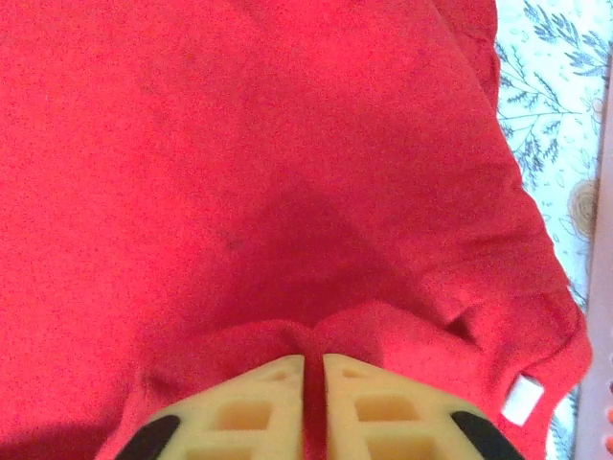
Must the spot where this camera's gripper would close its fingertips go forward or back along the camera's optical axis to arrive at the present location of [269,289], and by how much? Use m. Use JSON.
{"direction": "forward", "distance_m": 0.078}

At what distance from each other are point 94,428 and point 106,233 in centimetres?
7.7

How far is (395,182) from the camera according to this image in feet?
0.617

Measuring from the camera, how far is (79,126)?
0.155 metres

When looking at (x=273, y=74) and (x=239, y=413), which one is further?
(x=273, y=74)

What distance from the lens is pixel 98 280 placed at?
153 millimetres

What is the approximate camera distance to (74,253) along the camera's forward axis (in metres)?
0.151

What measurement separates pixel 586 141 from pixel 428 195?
0.456 ft

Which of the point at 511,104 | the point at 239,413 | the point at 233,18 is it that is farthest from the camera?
the point at 511,104

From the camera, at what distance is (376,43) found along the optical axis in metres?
0.187

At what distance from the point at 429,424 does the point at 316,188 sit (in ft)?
0.434

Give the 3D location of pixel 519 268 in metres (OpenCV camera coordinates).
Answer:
(0.103, 0.019, 0.181)

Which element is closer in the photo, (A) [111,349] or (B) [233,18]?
(A) [111,349]

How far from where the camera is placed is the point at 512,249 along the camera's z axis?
0.599ft

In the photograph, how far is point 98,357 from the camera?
14.9 centimetres

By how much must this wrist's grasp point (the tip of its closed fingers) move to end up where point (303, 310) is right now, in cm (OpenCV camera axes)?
(-0.4, 0.1, 7.8)

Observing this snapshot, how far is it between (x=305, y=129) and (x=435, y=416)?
14.5 centimetres

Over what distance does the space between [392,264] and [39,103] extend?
0.167 metres

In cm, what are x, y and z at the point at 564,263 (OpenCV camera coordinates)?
(15.7, 2.1, 22.8)

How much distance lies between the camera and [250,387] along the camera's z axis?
2.90 inches

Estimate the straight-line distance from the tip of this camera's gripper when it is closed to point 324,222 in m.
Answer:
0.096

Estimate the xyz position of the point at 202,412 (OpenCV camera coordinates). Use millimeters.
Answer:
(-19, 32, 66)

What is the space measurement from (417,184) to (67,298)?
165mm

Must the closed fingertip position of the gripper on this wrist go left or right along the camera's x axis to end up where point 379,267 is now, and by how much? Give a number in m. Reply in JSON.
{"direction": "right", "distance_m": 0.033}

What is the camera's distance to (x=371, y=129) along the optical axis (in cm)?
18.8

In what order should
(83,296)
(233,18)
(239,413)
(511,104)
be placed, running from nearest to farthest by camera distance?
(239,413) → (83,296) → (233,18) → (511,104)
